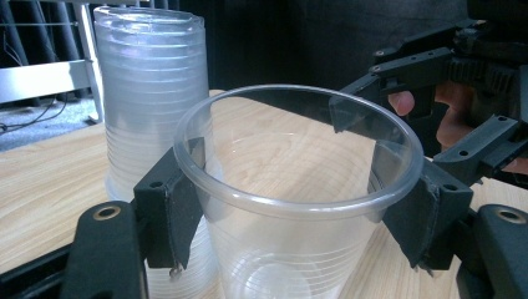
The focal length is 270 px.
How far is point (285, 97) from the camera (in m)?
0.115
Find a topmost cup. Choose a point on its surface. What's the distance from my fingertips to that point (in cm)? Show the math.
Where the fingertips would meet: pixel (288, 165), depth ≈ 11.2 cm
Topmost cup: pixel (132, 26), depth ≈ 11.7 cm
Ahead = object depth - fingertip depth = 11.7 - 11.2 = 0.5 cm
Right of the fingertips ≈ -6.7 cm
Down from the fingertips ≈ -6.0 cm
Total distance = sqrt(ahead^2 + right^2 + down^2) = sqrt(0.5^2 + (-6.7)^2 + (-6.0)^2) = 9.0 cm
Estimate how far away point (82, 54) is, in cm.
148.7
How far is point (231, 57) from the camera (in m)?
1.471
